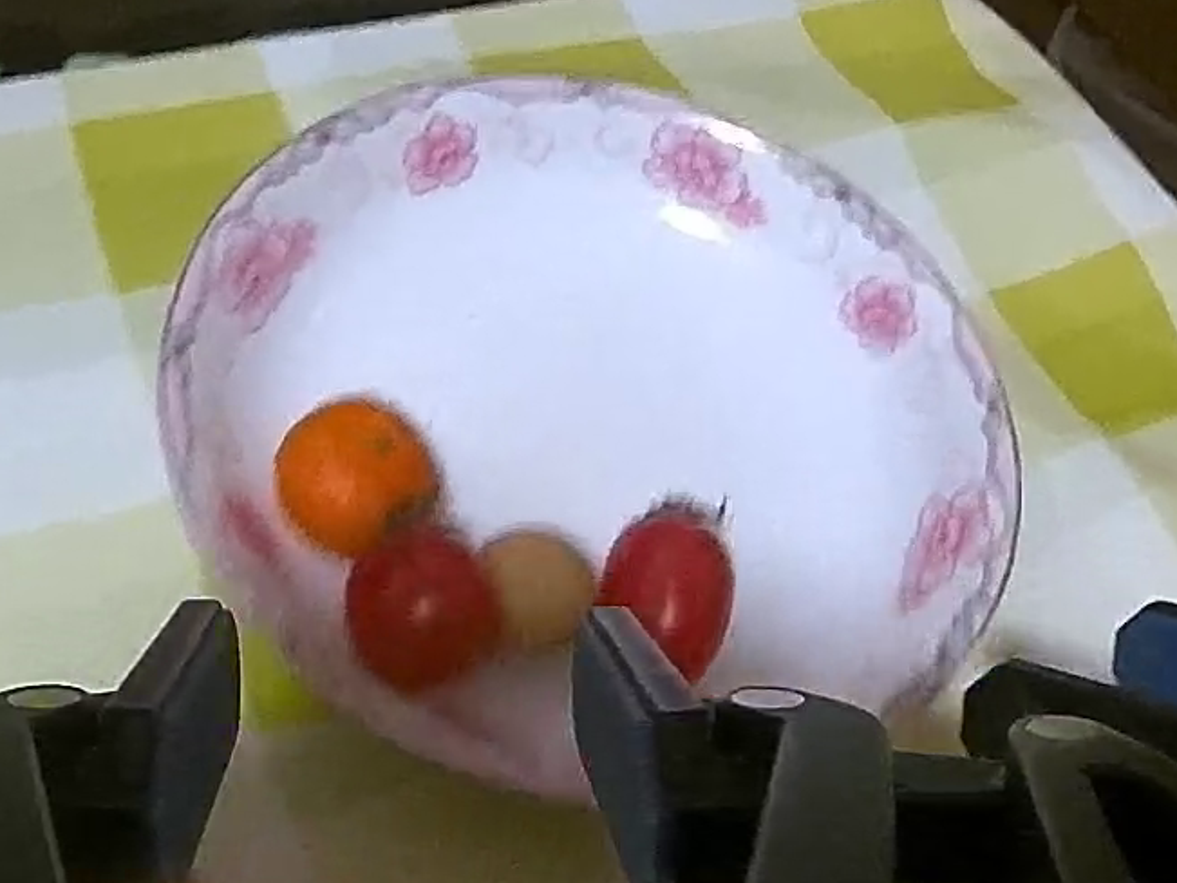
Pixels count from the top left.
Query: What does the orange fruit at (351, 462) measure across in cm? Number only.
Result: 2.9
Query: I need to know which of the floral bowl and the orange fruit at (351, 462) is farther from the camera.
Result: floral bowl
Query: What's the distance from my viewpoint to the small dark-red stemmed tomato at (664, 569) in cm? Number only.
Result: 24.9
